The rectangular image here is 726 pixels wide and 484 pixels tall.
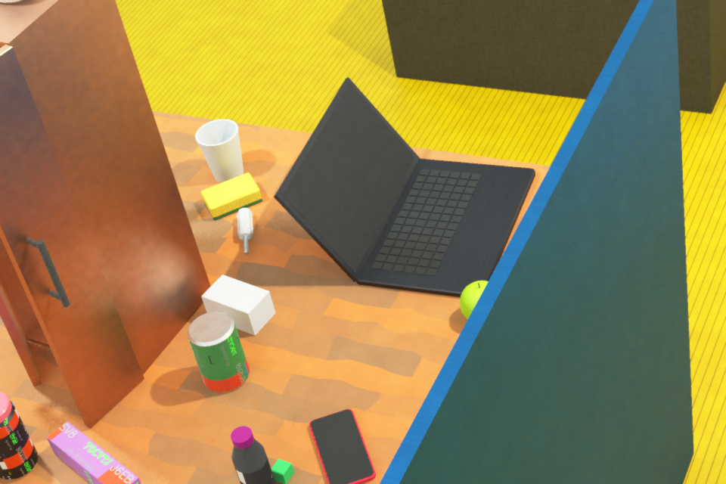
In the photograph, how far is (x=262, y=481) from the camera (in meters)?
1.994

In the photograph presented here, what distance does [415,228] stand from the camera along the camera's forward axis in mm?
2415

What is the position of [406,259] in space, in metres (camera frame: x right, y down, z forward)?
(0.072, 0.028, 2.360)

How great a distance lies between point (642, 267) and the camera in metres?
2.251

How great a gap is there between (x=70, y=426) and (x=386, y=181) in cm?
69.0

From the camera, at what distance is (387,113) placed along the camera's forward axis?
3.926 meters

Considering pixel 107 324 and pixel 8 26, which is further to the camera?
pixel 107 324

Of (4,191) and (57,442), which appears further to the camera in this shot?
(57,442)

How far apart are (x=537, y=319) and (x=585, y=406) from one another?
32.1 cm

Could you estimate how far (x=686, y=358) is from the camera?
2.653 m

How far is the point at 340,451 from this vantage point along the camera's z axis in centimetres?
207.5

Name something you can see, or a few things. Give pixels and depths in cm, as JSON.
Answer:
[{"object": "sponge", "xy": [231, 196], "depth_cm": 254.6}, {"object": "laptop", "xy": [399, 203], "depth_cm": 247.3}]

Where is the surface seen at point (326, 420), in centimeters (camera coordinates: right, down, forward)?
(-5.5, 26.5, 212.6)

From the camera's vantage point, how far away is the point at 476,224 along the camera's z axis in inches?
94.36

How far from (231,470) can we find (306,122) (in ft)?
6.491

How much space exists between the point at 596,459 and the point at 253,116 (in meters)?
2.078

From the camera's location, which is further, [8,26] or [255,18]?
[255,18]

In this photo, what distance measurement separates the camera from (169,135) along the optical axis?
9.102ft
